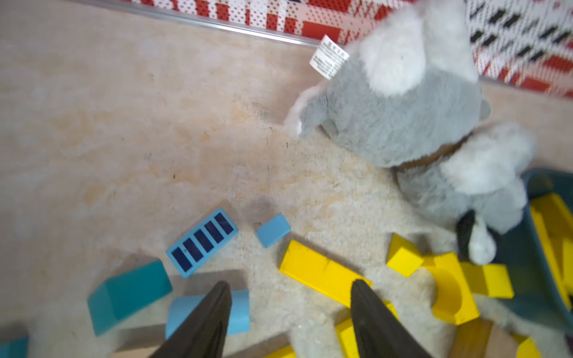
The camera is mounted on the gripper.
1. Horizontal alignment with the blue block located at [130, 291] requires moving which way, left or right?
The answer is left.
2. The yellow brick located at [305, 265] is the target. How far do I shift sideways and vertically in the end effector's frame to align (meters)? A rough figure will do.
It's 0.02 m right and 0.07 m down.
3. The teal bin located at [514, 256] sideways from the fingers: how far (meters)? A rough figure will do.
Probably 0.24 m right.
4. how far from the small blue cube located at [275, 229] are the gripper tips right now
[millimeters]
It's 91 mm.
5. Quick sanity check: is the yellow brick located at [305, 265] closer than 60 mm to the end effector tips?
No
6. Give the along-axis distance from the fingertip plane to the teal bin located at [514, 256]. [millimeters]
Something like 90 mm.
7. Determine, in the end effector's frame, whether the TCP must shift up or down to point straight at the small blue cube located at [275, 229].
You'd move down.
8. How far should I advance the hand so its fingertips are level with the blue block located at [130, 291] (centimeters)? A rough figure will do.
About 4 cm, forward only.
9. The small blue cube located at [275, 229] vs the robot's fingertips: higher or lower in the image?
In the image, the small blue cube located at [275, 229] appears higher than the robot's fingertips.
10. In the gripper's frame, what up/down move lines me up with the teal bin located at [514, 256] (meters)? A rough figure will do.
Move 0.08 m down.
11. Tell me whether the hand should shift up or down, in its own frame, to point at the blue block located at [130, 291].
The gripper should go down.
